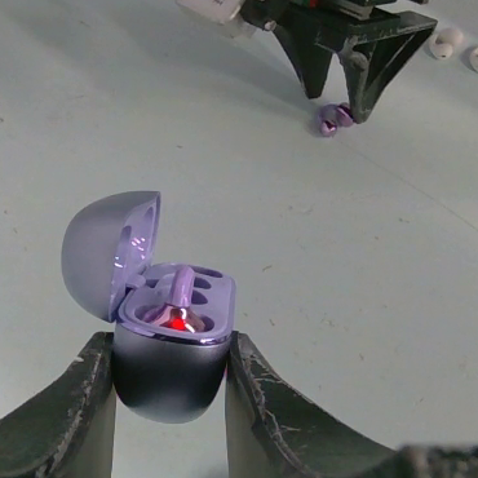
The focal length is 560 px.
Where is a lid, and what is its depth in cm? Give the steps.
Pixel: (107, 248)
Opposite edges: (96, 315), (117, 194)
Size in the image = sqrt((117 - 96)^2 + (315 - 194)^2) = 123 px
True size ≈ 3.1 cm
Distance from the camera = focal length * true size / size in the image = 560 * 3.1 / 123 = 14.1 cm
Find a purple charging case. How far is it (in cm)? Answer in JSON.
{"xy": [168, 362], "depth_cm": 12.0}
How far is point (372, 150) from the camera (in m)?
0.416
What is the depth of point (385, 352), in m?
0.366
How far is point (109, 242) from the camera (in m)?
0.129
